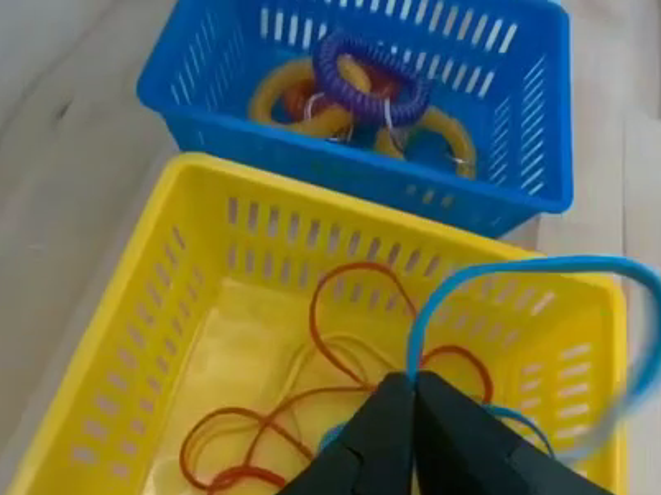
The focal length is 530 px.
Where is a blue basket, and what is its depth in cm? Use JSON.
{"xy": [485, 46], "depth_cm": 25.0}
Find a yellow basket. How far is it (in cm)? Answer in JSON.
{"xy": [196, 334], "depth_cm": 19.4}
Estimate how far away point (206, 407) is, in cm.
18.5
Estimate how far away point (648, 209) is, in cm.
27.4
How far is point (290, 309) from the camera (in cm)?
20.7
